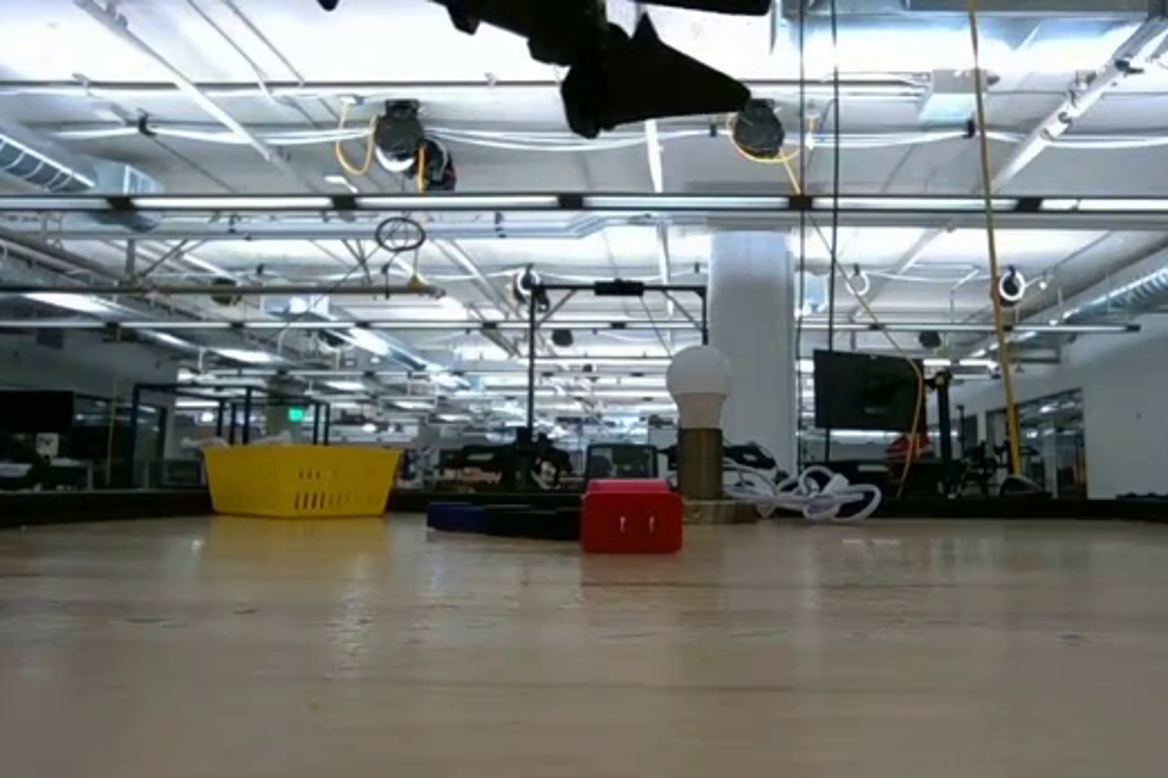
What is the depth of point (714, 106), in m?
0.38
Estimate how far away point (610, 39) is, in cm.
38.4
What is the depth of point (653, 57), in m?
0.38
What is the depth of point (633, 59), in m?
0.38
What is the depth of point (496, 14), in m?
0.34
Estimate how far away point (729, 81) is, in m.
0.37
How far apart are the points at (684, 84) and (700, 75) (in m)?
0.009
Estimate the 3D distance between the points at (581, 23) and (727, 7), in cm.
8.3
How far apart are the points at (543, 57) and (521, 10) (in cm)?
3.3
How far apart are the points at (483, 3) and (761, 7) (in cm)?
12.8
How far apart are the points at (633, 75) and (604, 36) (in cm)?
2.3
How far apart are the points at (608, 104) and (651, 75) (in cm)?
2.7
